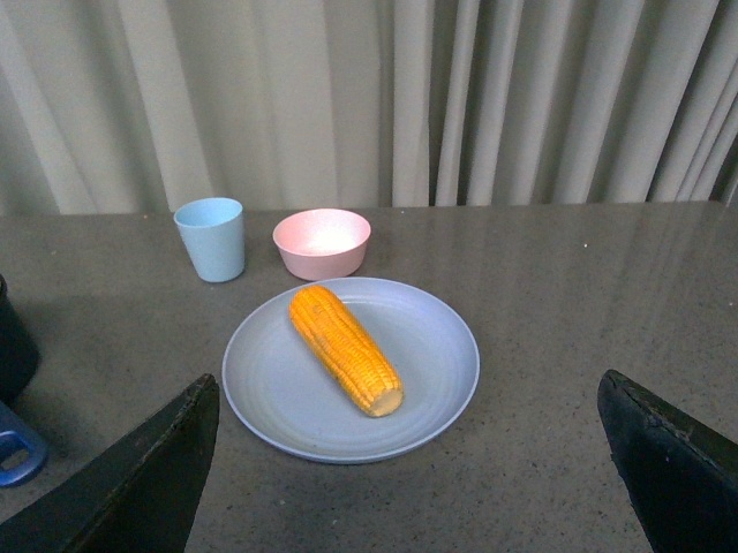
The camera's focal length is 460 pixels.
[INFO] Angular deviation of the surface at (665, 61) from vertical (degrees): 4
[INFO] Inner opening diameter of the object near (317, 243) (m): 0.112
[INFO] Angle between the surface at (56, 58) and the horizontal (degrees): 85
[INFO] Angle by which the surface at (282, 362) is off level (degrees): 5
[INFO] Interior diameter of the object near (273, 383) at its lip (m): 0.213
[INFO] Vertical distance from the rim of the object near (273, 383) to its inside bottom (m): 0.023
